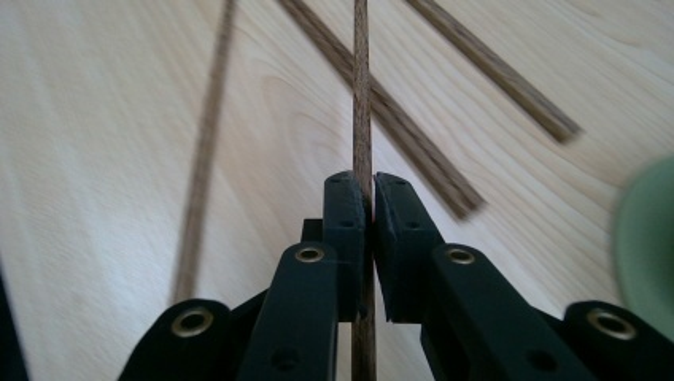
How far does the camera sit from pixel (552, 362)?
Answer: 47 mm, roughly.
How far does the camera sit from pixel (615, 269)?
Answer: 154 mm, roughly.
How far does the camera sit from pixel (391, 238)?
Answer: 78 mm, roughly.
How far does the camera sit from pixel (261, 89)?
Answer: 187 mm, roughly.
